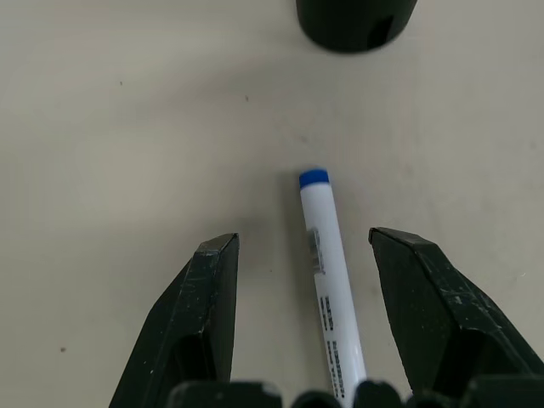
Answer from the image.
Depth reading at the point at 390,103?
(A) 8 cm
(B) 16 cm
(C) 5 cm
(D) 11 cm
B
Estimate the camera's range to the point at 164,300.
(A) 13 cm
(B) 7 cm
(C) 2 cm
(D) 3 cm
B
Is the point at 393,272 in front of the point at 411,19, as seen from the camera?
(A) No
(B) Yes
B
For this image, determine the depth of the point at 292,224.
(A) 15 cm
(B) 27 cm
A
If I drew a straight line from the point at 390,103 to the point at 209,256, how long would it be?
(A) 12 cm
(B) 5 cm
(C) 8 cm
A
